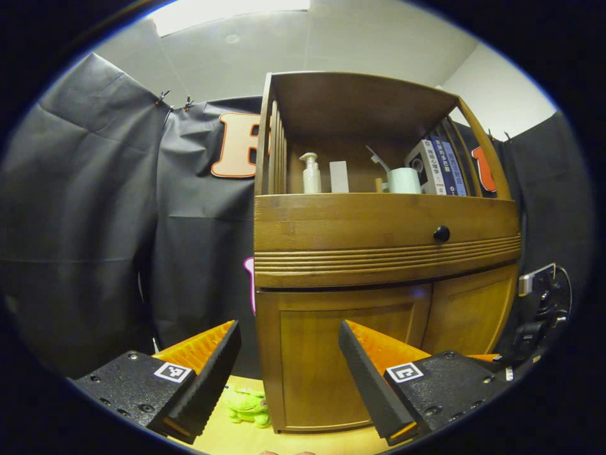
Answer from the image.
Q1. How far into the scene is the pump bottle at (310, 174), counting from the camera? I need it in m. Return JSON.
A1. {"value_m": 0.542}

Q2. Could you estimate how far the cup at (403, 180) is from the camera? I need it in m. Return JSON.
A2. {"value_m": 0.428}

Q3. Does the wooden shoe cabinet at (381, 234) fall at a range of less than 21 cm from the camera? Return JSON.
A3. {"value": false}

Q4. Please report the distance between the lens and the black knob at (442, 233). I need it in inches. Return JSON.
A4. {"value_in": 9.9}

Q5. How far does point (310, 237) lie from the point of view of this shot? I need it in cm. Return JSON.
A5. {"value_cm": 27.2}

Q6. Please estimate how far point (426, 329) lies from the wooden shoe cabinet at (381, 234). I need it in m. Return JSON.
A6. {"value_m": 0.215}

